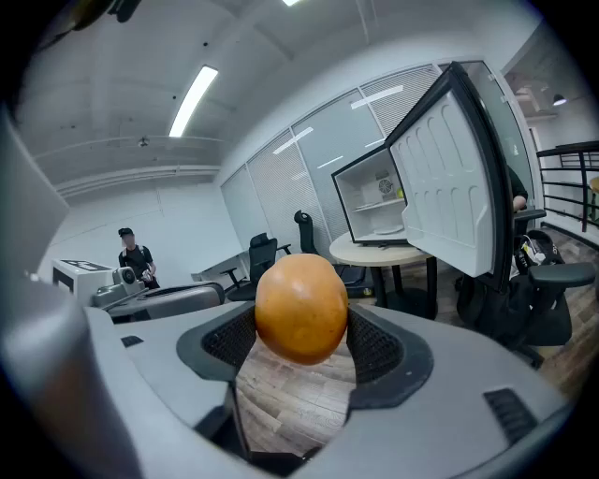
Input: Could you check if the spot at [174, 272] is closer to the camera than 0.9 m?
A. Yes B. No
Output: B. No
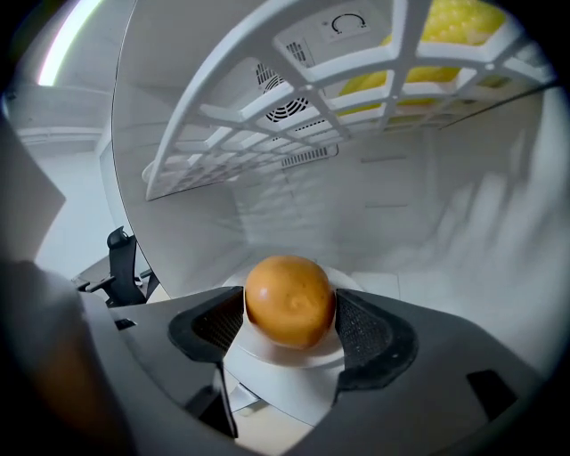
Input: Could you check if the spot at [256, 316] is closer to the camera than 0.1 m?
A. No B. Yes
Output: B. Yes
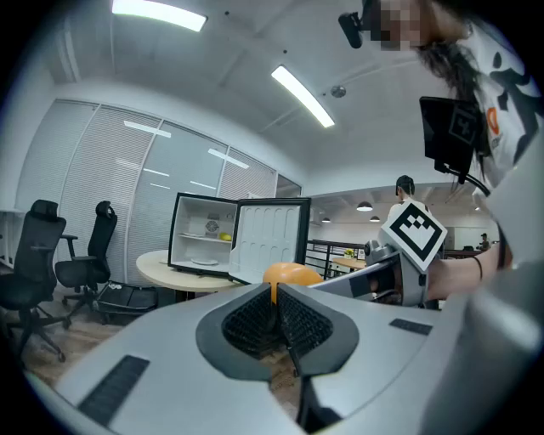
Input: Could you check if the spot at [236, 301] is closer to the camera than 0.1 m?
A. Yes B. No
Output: A. Yes
